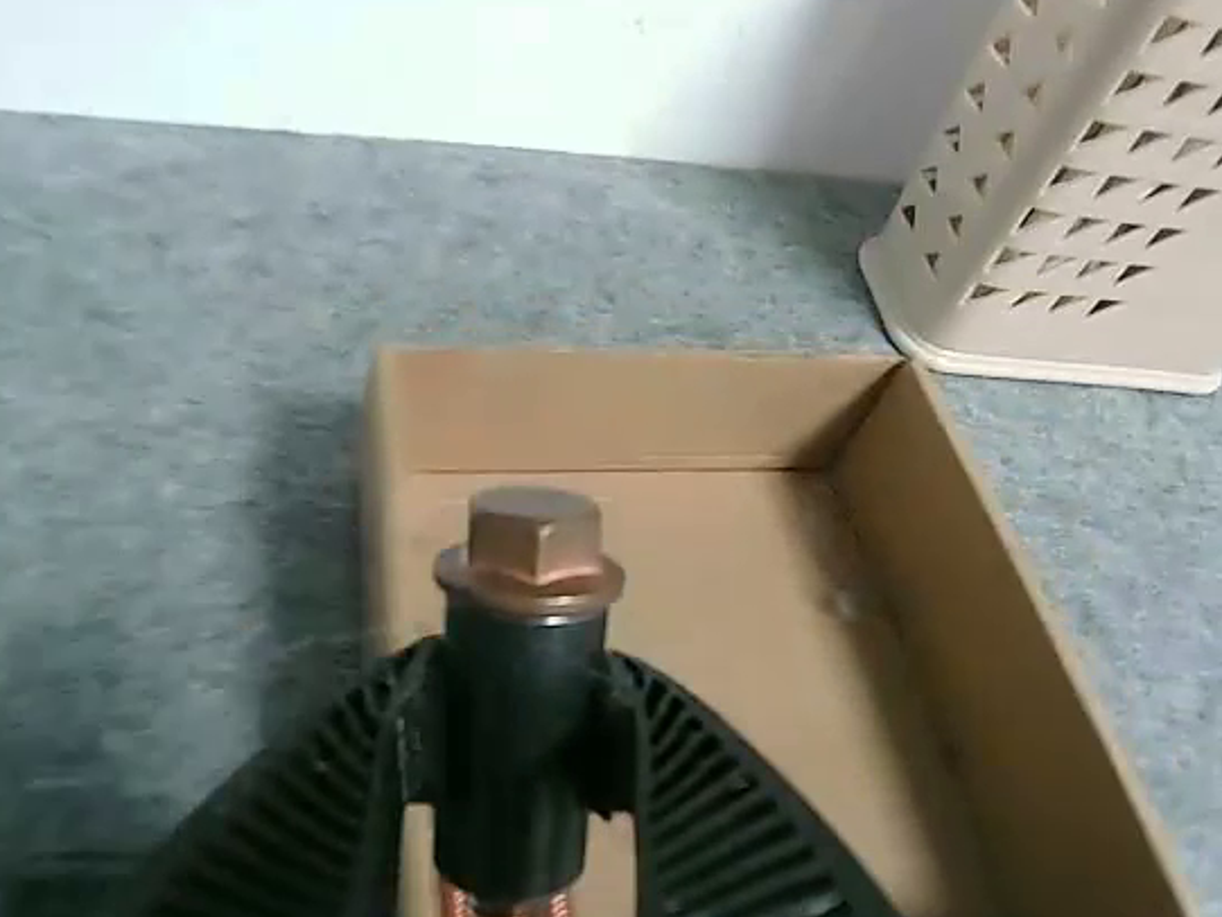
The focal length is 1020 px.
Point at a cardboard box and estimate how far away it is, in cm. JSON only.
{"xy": [812, 543], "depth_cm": 30.5}
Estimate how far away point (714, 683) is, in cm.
26.6
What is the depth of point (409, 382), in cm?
25.3
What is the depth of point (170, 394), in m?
0.287
